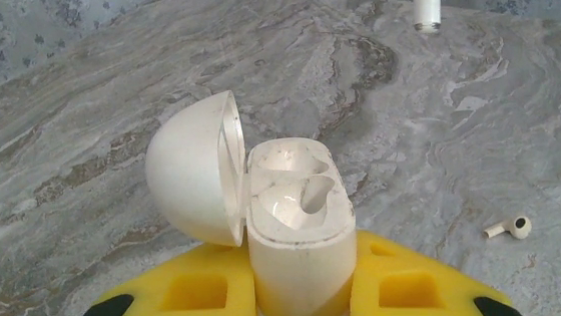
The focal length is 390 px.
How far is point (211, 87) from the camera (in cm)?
43.0
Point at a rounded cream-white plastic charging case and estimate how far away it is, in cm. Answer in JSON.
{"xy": [293, 204], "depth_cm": 7.3}
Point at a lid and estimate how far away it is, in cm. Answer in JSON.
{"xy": [194, 164], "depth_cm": 6.6}
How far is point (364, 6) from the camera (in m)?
0.586
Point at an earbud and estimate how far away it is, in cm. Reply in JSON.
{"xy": [519, 226], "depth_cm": 26.9}
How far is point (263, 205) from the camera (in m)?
0.071
